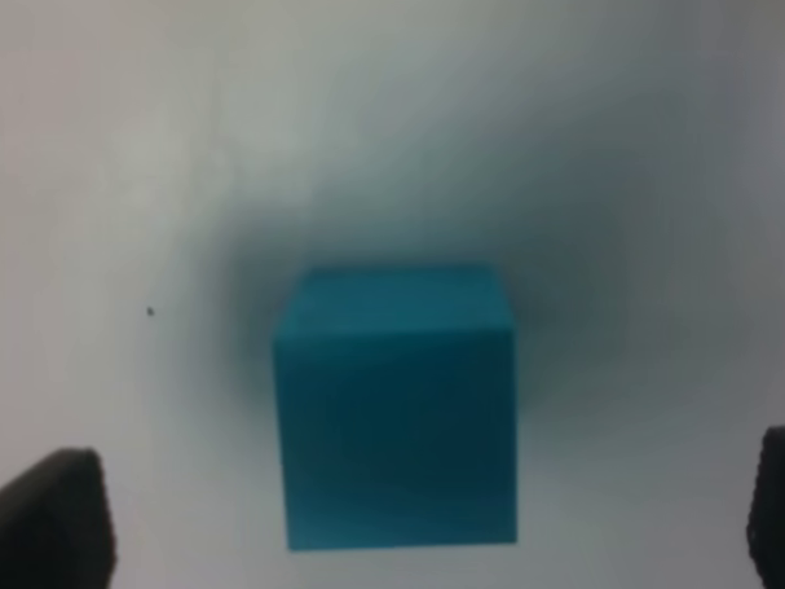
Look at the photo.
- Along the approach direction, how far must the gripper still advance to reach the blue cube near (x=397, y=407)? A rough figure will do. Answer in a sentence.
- That'd be 9 mm.
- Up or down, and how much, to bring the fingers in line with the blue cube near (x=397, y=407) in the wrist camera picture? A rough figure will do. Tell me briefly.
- 6 mm up in the tool frame.
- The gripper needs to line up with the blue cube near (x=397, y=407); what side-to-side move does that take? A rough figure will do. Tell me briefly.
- Roughly 2 mm to the left.
